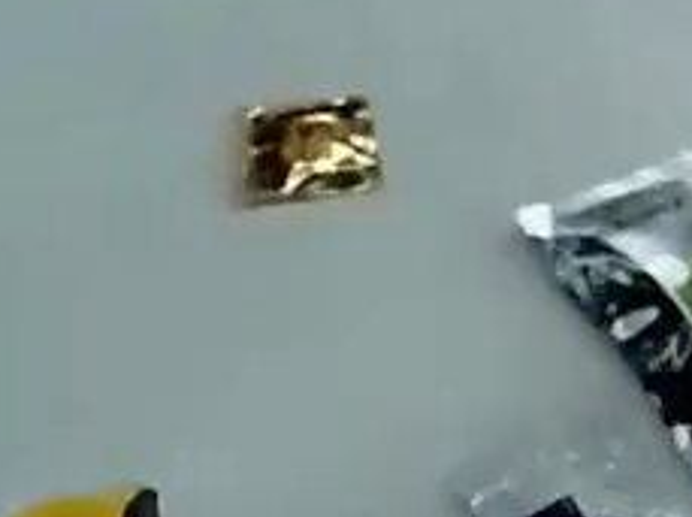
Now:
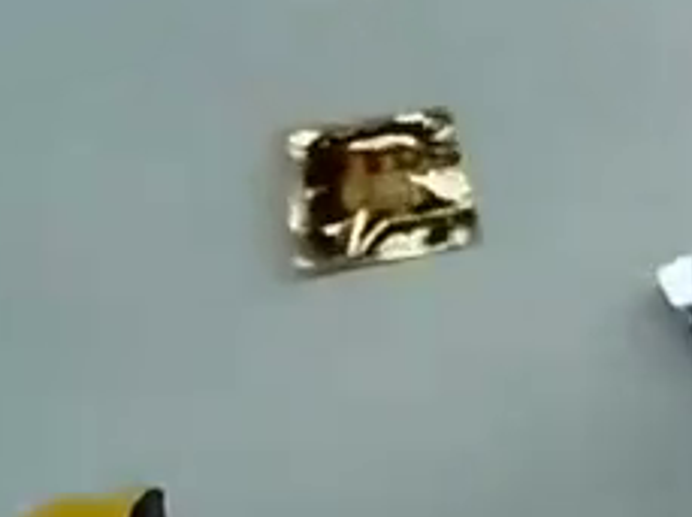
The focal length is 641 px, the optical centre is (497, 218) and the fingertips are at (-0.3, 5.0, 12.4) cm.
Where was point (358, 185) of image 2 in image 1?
[294, 147]
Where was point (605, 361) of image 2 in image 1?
[475, 278]
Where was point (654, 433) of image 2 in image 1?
[510, 333]
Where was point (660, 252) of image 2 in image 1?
[522, 198]
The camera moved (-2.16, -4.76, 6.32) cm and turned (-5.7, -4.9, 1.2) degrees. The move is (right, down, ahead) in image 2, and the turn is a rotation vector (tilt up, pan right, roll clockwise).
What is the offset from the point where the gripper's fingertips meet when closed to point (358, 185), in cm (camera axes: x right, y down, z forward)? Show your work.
In image 1: (294, 147)
Lens distortion: small
With the camera's turn undone = (294, 147) rotated by (5.7, 4.9, -1.2) degrees = (348, 88)
Disparity in y = 88 − 185 = -97 px
Pixels from centre = 88 − 218 = -130 px
Depth = (focal length × move down − pixels from centre × move ahead) ÷ disparity = (641 × (-4.76) − (-130) × 6.32) ÷ (-97) = (-3051.16 − (-821.6)) ÷ (-97) = -2229.56 ÷ (-97) = 23.0 cm
Right of the camera = (x − centre x) × depth ÷ focal length = (358 − 497) × 23.0 ÷ 641 = -5.0 cm
Down from the camera = (y − centre y) × depth ÷ focal length = (185 − 218) × 23.0 ÷ 641 = -1.2 cm
From the fingertips = (right, down, depth) − fingertips = (-5.0, -1.2, 23.0) − (-0.3, 5.0, 12.4) = (-4.7, -6.2, 10.6) cm
Between the fingers? no
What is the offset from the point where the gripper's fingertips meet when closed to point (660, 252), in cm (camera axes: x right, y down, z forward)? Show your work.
In image 1: (522, 198)
Lens distortion: small
With the camera's turn undone = (522, 198) rotated by (5.7, 4.9, -1.2) degrees = (577, 132)
Disparity in y = 132 − 252 = -120 px
Pixels from centre = 132 − 218 = -86 px
Depth = (focal length × move down − pixels from centre × move ahead) ÷ disparity = (641 × (-4.76) − (-86) × 6.32) ÷ (-120) = (-3051.16 − (-543.52)) ÷ (-120) = -2507.64 ÷ (-120) = 20.9 cm
Right of the camera = (x − centre x) × depth ÷ focal length = (660 − 497) × 20.9 ÷ 641 = 5.3 cm
Down from the camera = (y − centre y) × depth ÷ focal length = (252 − 218) × 20.9 ÷ 641 = 1.1 cm
From the fingertips = (right, down, depth) − fingertips = (5.3, 1.1, 20.9) − (-0.3, 5.0, 12.4) = (5.6, -3.9, 8.5) cm
Between the fingers? no
